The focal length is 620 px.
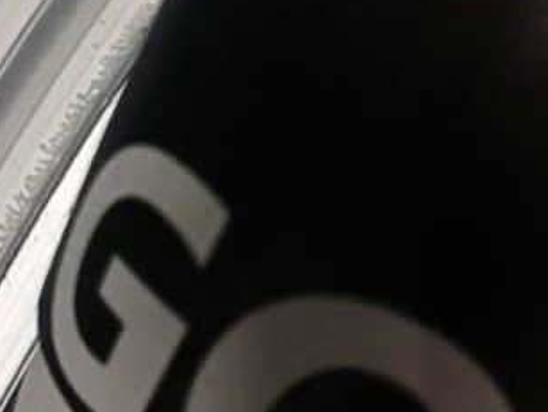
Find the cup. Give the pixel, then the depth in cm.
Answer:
[456,132], 4.2 cm

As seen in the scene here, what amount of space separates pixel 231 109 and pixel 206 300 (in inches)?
0.62

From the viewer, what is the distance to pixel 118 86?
98 millimetres

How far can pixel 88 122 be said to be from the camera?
0.10 meters

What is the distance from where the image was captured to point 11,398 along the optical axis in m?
0.09

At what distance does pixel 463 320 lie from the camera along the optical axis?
0.144 feet

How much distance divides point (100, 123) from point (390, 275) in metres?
0.06

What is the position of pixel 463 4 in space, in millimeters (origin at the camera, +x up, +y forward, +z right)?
(14, 40, 13)

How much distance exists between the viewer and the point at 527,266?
4.2 cm

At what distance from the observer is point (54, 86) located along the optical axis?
0.09 meters

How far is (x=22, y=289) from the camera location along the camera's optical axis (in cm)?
9.4

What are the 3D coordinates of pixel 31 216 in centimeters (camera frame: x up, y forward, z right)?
(-0.2, 9.4, -3.9)

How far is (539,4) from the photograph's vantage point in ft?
0.13

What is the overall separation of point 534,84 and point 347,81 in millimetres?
14
